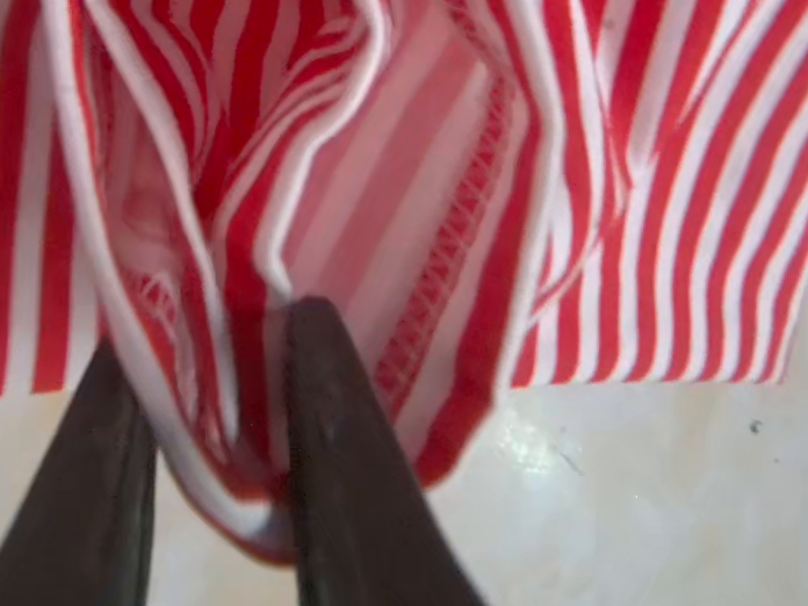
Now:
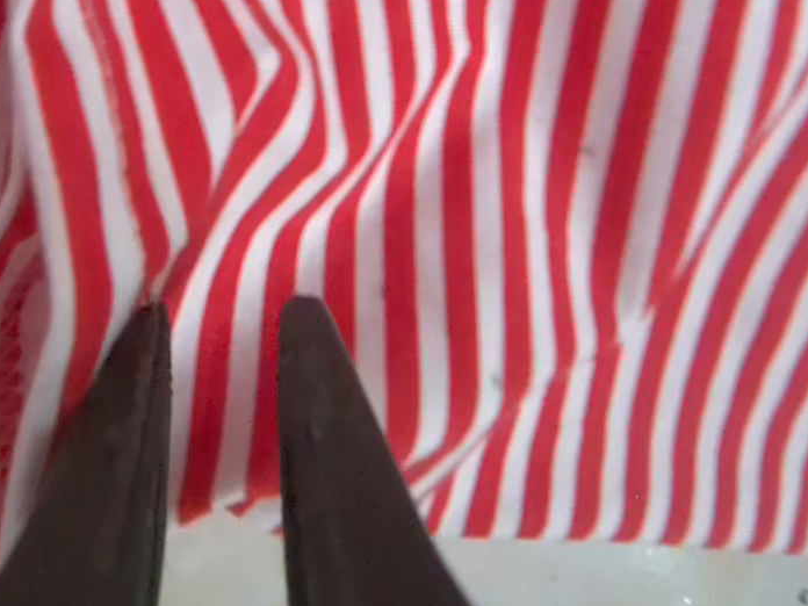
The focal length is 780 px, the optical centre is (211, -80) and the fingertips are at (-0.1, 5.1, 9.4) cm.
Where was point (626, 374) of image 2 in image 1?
[633, 228]
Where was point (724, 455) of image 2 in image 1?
[712, 294]
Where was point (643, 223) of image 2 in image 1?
[659, 91]
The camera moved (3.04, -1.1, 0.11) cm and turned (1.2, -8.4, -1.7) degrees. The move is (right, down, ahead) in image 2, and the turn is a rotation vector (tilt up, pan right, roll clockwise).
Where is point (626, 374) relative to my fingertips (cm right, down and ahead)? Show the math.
Same point in image 1: (633, 228)
Lens distortion: small
Without the rotation = (633, 228) rotated by (-1.2, 8.4, 1.7) degrees = (789, 294)
Disparity in x = 789 - 626 = 163 px
Pixels from centre = 789 - 211 = 578 px
Depth = (focal length × move right - pixels from centre × move ahead) / disparity = (780 × 3.04 - 578 × 0.11) / 163 = (2371.2 - 63.58) / 163 = 2307.62 / 163 = 14.2 cm
Right of the camera ≈ 7.6 cm
Down from the camera ≈ 7.7 cm
Offset = (right, down, depth) - fingertips = (7.6, 7.7, 14.2) - (-0.1, 5.1, 9.4) = (7.7, 2.6, 4.8) cm
Between the fingers? no
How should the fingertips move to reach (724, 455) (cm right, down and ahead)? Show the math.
Same point in image 1: (712, 294)
Lens distortion: small
Without the rotation = (712, 294) rotated by (-1.2, 8.4, 1.7) degrees = (885, 378)
Disparity in x = 885 - 724 = 161 px
Pixels from centre = 885 - 211 = 674 px
Depth = (focal length × move right - pixels from centre × move ahead) / disparity = (780 × 3.04 - 674 × 0.11) / 161 = (2371.2 - 74.14) / 161 = 2297.06 / 161 = 14.3 cm
Right of the camera ≈ 9.4 cm
Down from the camera ≈ 9.2 cm
Offset = (right, down, depth) - fingertips = (9.4, 9.2, 14.3) - (-0.1, 5.1, 9.4) = (9.5, 4.1, 4.9) cm
Between the fingers? no
